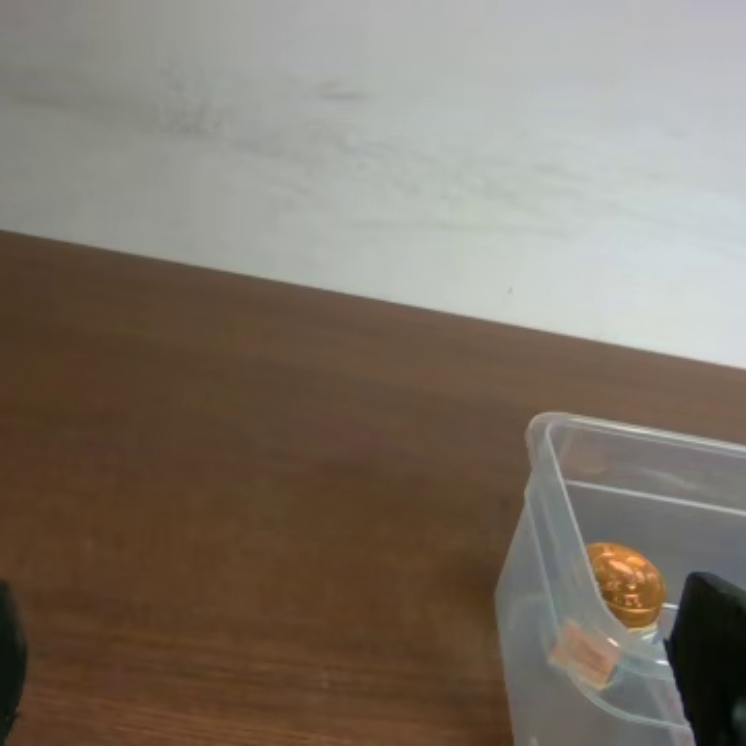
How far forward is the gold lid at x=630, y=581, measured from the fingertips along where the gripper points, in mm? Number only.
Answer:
148
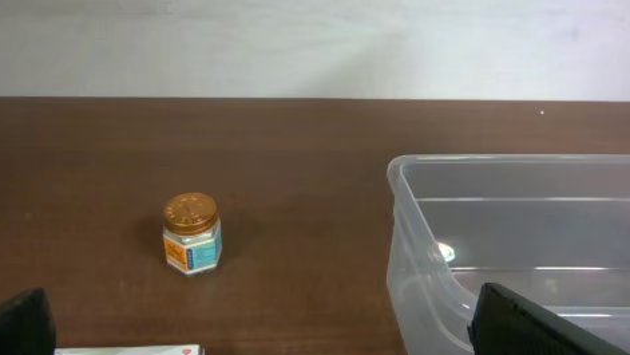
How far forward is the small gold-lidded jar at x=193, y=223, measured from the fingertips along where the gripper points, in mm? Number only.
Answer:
193
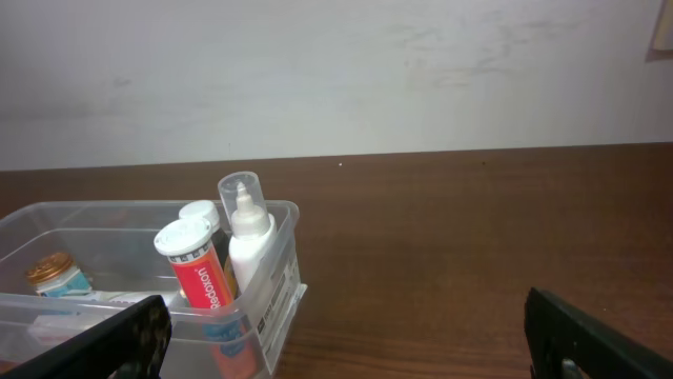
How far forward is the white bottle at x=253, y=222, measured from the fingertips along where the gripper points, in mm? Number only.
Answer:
155
